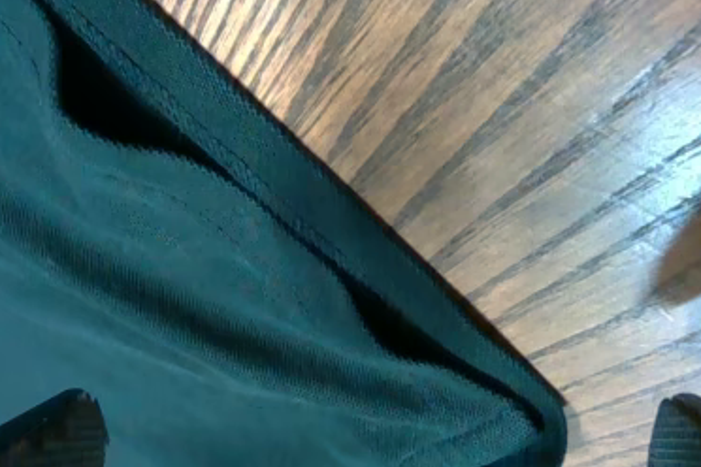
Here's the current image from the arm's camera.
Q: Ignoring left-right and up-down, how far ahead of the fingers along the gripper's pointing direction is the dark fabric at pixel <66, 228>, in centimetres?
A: 7.1 centimetres.
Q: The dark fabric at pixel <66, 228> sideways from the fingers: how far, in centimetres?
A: Left by 8.2 centimetres.
